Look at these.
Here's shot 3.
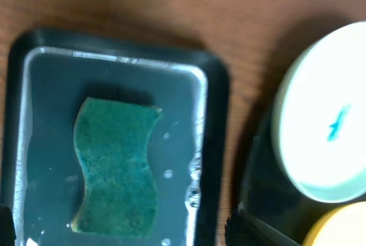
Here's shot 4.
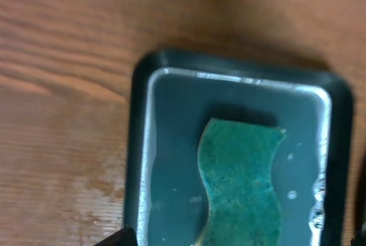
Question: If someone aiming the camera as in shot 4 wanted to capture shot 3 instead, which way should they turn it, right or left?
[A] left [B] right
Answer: [B]

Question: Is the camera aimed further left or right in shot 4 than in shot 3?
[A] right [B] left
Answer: [B]

